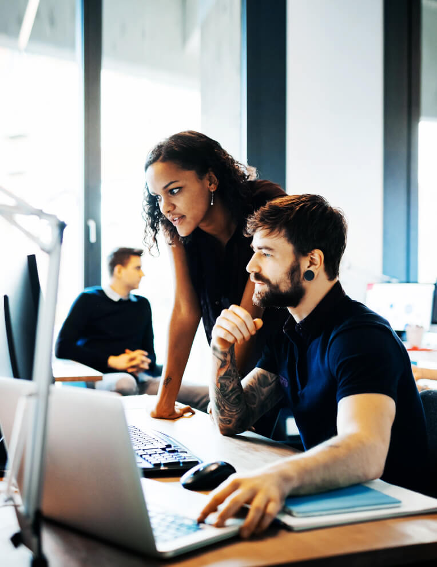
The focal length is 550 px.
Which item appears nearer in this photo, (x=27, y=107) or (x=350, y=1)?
(x=27, y=107)

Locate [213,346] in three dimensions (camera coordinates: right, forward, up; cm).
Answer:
(-1, 127, -15)

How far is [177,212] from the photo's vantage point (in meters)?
1.57

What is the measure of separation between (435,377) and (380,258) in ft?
6.77

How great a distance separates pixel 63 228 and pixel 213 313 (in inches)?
44.3

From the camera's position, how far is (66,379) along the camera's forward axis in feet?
7.39

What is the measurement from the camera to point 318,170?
367 cm

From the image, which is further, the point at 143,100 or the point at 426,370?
the point at 143,100

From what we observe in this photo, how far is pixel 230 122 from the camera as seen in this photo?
361 cm

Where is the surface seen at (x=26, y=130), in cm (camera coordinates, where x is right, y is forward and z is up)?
(-113, 320, 89)

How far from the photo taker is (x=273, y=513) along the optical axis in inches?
26.5

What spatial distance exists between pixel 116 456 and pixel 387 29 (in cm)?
407

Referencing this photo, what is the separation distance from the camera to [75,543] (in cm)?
67

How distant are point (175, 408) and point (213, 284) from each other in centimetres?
42

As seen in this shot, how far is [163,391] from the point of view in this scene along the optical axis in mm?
1442

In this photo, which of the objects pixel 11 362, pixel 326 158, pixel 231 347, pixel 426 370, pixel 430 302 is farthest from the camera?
pixel 326 158

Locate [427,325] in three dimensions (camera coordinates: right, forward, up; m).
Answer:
(1.17, 3.05, -0.24)

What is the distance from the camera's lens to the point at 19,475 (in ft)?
2.60

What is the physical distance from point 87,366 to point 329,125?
224 centimetres

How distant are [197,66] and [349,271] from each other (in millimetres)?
1706

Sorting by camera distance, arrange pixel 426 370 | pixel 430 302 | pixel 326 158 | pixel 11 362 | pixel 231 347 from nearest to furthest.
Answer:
pixel 11 362 → pixel 231 347 → pixel 426 370 → pixel 430 302 → pixel 326 158

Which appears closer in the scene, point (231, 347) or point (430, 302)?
point (231, 347)

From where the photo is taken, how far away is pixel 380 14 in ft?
12.8
